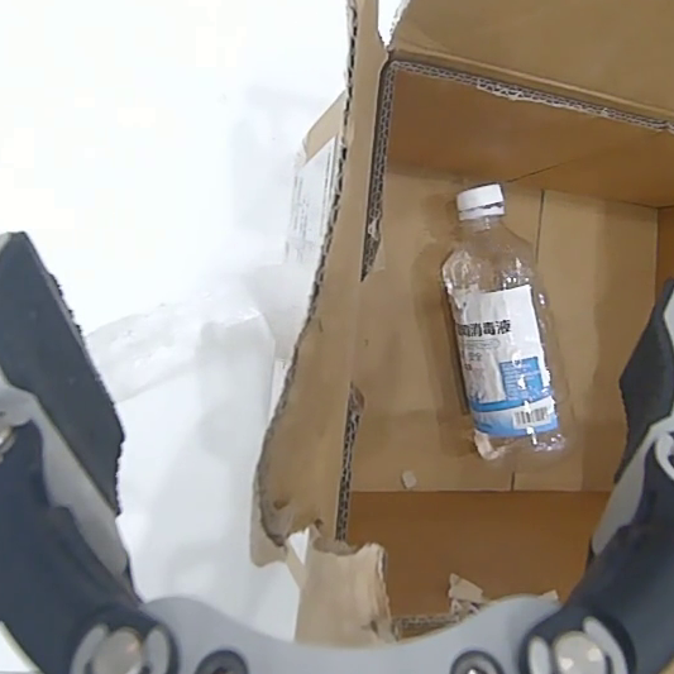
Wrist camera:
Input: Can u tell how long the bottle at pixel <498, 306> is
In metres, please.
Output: That's around 0.173 metres.
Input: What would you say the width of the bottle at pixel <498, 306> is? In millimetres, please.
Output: 60 millimetres
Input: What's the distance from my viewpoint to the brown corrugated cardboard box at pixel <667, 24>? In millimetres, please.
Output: About 231 millimetres.
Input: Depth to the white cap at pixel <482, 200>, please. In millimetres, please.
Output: 402 millimetres, roughly.
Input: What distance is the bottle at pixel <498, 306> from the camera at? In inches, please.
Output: Approximately 15.0 inches.
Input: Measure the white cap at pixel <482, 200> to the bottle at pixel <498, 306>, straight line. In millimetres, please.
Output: Roughly 72 millimetres.
